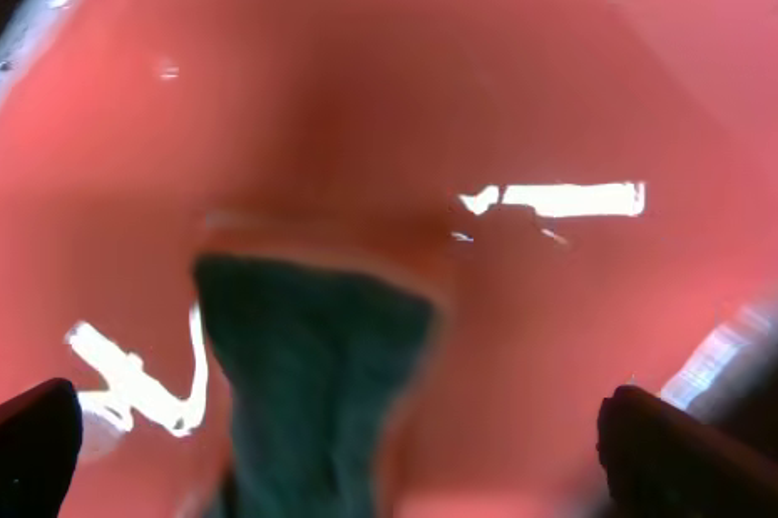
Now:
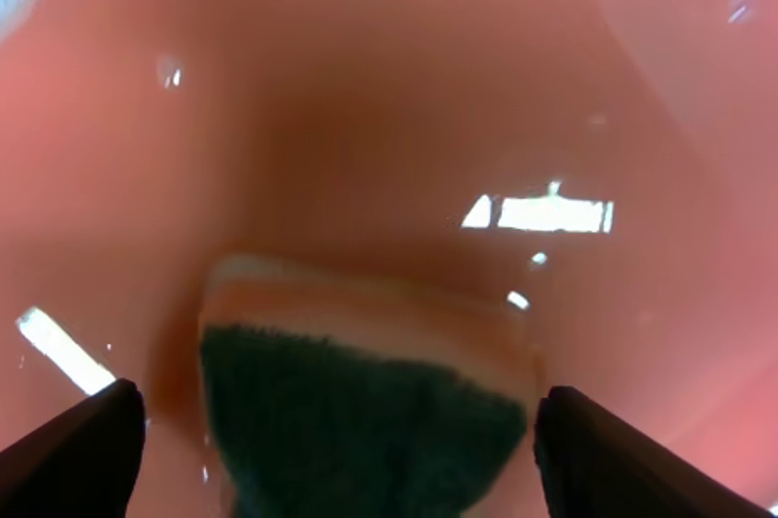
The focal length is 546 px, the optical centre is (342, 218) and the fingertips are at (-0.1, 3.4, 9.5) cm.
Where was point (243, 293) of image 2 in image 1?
[227, 233]
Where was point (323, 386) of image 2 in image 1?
[286, 292]
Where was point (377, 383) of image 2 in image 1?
[318, 286]
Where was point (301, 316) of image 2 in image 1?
[269, 248]
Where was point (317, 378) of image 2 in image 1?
[280, 286]
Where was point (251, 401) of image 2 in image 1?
[234, 307]
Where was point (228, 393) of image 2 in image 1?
[216, 302]
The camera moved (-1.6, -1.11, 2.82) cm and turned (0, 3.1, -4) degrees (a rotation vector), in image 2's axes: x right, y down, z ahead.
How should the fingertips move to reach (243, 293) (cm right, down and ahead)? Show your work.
Match in image 1: (227, 233)
Lens distortion: small
Corrected for the turn = (227, 233) rotated by (0, -3.1, 4) degrees = (195, 224)
Parallax in y = 224 − 293 = -69 px
Pixels from centre = 224 − 218 = 6 px
Depth = (focal length × move down − pixels from centre × move ahead) / parallax = (546 × (-1.11) − 6 × 2.82) / (-69) = (-606.06 − 16.92) / (-69) = -622.98 / (-69) = 9.0 cm
Right of the camera = (x − centre x) × depth / focal length = (243 − 342) × 9.0 / 546 = -1.6 cm
Down from the camera = (y − centre y) × depth / focal length = (293 − 218) × 9.0 / 546 = 1.2 cm
Offset = (right, down, depth) − fingertips = (-1.6, 1.2, 9.0) − (-0.1, 3.4, 9.5) = (-1.5, -2.2, -0.5) cm
Would closing now pinch that exact spot? no
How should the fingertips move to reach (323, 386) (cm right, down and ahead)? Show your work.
Match in image 1: (286, 292)
Lens distortion: small
Corrected for the turn = (286, 292) rotated by (0, -3.1, 4) degrees = (251, 287)
Parallax in y = 287 − 386 = -99 px
Pixels from centre = 287 − 218 = 69 px
Depth = (focal length × move down − pixels from centre × move ahead) / parallax = (546 × (-1.11) − 69 × 2.82) / (-99) = (-606.06 − 194.58) / (-99) = -800.64 / (-99) = 8.1 cm
Right of the camera = (x − centre x) × depth / focal length = (323 − 342) × 8.1 / 546 = -0.3 cm
Down from the camera = (y − centre y) × depth / focal length = (386 − 218) × 8.1 / 546 = 2.5 cm
Offset = (right, down, depth) − fingertips = (-0.3, 2.5, 8.1) − (-0.1, 3.4, 9.5) = (-0.2, -0.9, -1.4) cm
Would closing now pinch that exact spot? maybe
